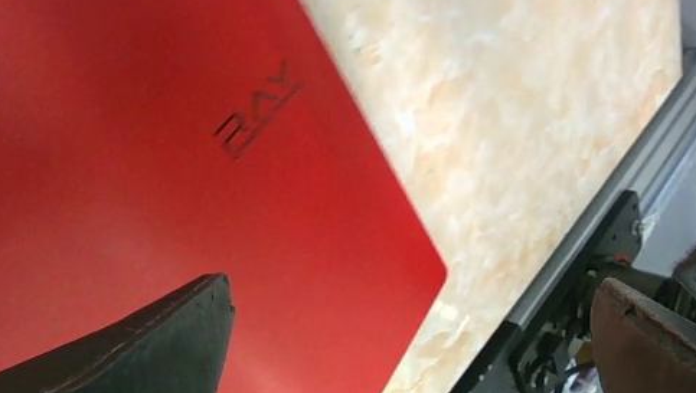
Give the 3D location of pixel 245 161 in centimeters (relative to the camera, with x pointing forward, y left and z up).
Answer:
(23.3, 3.7, 1.3)

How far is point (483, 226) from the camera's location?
373mm

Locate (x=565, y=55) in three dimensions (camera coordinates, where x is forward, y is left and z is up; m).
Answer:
(0.400, -0.144, 0.093)

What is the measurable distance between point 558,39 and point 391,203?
6.91 inches

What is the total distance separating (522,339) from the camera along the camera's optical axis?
16.94 inches

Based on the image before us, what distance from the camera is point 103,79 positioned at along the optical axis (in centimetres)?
19.1

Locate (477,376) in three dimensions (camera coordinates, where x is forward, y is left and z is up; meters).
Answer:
(0.404, -0.087, -0.119)

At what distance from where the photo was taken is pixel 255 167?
0.780ft

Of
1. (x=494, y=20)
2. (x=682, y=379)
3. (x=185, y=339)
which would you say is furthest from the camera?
(x=494, y=20)

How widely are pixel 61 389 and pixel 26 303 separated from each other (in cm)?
11.5

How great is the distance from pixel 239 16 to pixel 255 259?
90 mm

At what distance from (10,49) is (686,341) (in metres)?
0.174

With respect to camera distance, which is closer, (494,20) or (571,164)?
(494,20)

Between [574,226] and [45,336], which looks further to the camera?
[574,226]

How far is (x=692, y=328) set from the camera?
0.102 m

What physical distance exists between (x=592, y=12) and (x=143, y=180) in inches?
13.28

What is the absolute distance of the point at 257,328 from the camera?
25.1 centimetres

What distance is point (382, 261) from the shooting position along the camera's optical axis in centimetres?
30.6

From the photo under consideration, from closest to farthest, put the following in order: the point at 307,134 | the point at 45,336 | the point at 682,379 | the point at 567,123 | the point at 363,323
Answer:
1. the point at 682,379
2. the point at 45,336
3. the point at 307,134
4. the point at 363,323
5. the point at 567,123

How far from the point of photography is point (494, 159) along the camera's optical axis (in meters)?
0.366

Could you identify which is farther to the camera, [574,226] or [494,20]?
[574,226]

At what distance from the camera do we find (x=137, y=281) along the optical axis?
0.212 m

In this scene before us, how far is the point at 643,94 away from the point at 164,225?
17.07 inches
